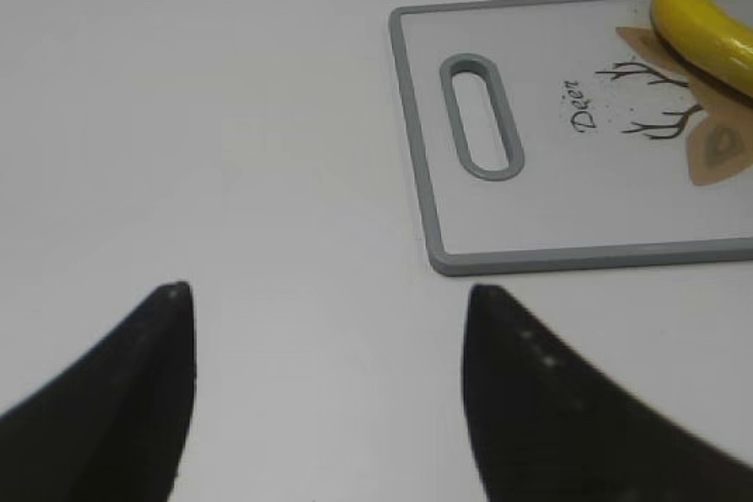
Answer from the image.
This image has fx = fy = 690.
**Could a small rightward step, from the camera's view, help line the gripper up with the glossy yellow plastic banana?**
Yes.

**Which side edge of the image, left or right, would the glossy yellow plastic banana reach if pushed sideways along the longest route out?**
Left.

